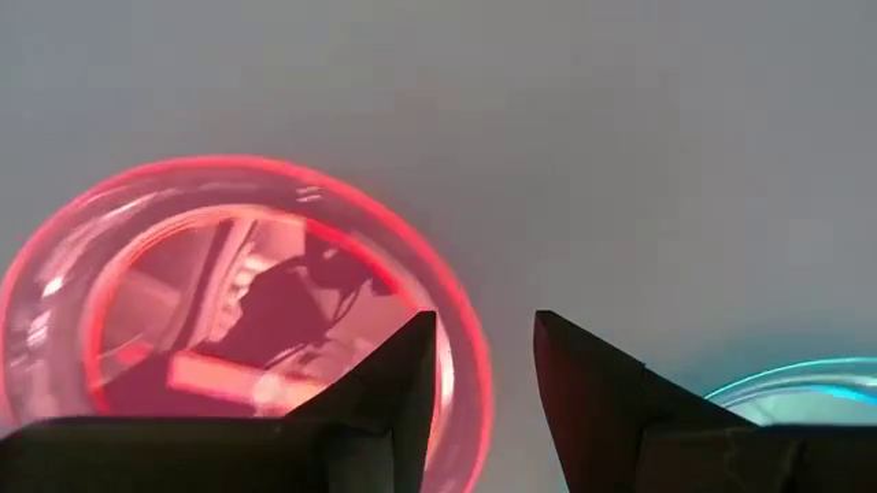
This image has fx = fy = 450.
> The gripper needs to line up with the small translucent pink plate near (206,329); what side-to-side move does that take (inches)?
Roughly 3.3 in left for the small translucent pink plate near (206,329).
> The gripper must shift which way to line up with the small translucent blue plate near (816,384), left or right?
For the small translucent blue plate near (816,384), it's right.
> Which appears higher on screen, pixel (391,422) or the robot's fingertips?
In the photo, the robot's fingertips appear higher than pixel (391,422).
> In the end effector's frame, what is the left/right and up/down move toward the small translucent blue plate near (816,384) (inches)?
To center the small translucent blue plate near (816,384) on the tool axis, the gripper moves 4.8 in right and 1.6 in down.
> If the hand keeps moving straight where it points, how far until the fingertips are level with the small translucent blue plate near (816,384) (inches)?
Something like 1.3 in.
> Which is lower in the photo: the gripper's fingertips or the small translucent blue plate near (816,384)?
In the photo, the small translucent blue plate near (816,384) appears lower than the gripper's fingertips.
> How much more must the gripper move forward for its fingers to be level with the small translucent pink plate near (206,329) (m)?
Close to 0.024 m.
